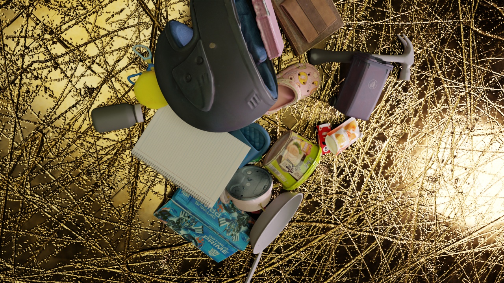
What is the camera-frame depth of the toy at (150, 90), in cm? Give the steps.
Edge pixels: (142, 72), (157, 109)
Actual size across the view ≈ 9.4 cm
Apparent size = √((157 − 142)² + (109 − 72)²) = 40 px
Focal length ≈ 360 px
Depth = focal length × actual size ÷ apparent size = 360 × 9.4 ÷ 40 = 84.6 cm
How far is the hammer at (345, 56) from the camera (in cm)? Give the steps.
Edge pixels: (308, 52), (410, 70)
Actual size across the view ≈ 28.2 cm
Apparent size = √((410 − 308)² + (70 − 52)²) = 104 px
Depth = focal length × actual size ÷ apparent size = 360 × 28.2 ÷ 104 = 97.6 cm
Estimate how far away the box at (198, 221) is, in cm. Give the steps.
Edge pixels: (173, 195), (245, 248)
Actual size across the view ≈ 23.7 cm
Apparent size = √((245 − 173)² + (248 − 195)²) = 89 px
Depth = focal length × actual size ÷ apparent size = 360 × 23.7 ÷ 89 = 95.9 cm
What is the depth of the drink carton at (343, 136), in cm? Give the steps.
Edge pixels: (327, 147), (358, 126)
Actual size across the view ≈ 10.4 cm
Apparent size = √((358 − 327)² + (147 − 126)²) = 37 px
Depth = focal length × actual size ÷ apparent size = 360 × 10.4 ÷ 37 = 101.2 cm
